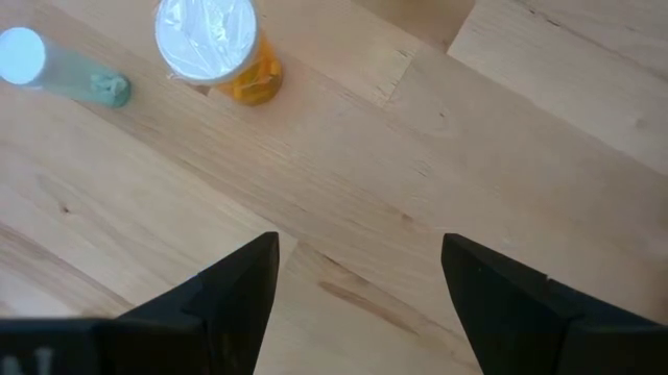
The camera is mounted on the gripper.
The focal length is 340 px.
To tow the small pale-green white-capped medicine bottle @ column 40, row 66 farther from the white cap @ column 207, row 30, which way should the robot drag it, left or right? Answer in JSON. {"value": "left"}
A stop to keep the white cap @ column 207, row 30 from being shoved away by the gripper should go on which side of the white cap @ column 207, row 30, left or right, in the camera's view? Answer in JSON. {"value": "left"}
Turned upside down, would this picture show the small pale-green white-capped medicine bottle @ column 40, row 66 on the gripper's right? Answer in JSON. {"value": "yes"}
